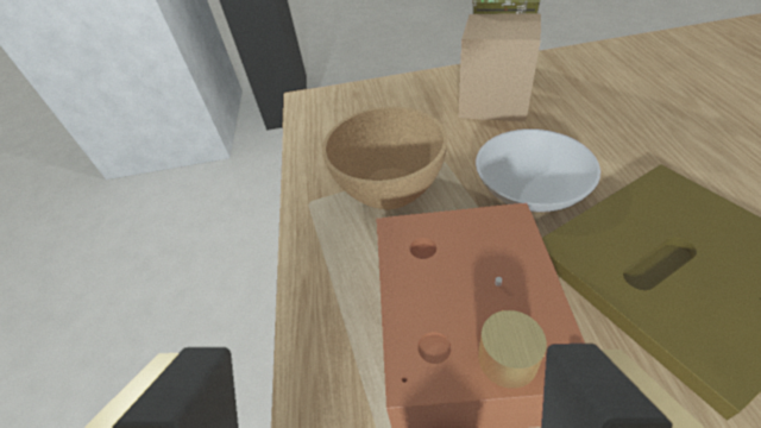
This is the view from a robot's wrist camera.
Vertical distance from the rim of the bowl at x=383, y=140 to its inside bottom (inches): 3
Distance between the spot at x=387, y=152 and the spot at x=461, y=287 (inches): 11
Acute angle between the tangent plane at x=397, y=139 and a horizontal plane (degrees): 63
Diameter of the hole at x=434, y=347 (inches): 1
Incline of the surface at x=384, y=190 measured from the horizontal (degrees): 81
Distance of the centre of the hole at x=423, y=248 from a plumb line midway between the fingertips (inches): 8
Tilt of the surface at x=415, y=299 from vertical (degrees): 90
